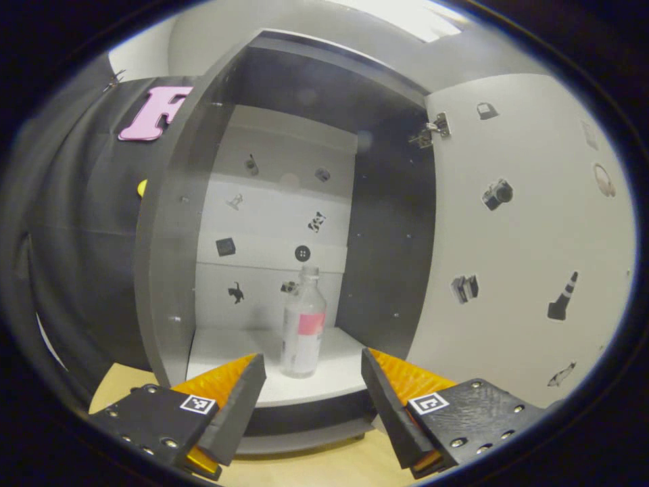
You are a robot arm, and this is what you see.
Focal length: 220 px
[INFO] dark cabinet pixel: (165,270)
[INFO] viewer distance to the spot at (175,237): 21 cm
